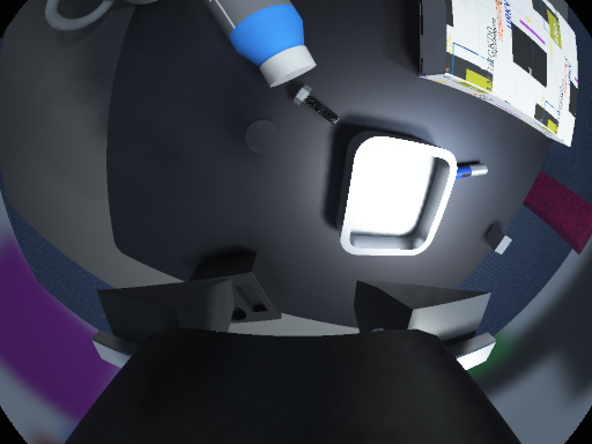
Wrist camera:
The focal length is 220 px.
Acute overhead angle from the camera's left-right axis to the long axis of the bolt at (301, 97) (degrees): 37
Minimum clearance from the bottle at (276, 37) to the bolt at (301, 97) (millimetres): 7
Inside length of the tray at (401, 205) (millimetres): 81
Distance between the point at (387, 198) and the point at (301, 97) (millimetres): 100
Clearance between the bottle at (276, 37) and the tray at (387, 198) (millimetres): 55
